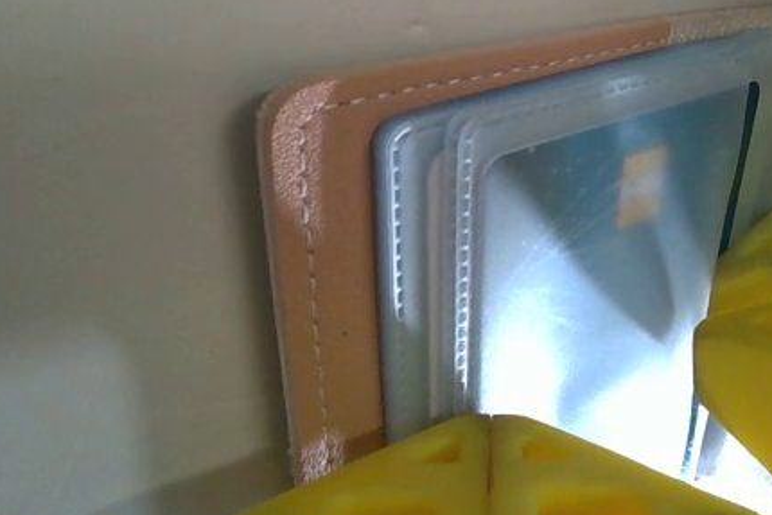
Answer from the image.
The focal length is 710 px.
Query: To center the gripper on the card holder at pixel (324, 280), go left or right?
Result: left
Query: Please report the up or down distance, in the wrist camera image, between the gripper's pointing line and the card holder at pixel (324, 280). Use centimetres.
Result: 2.9 up
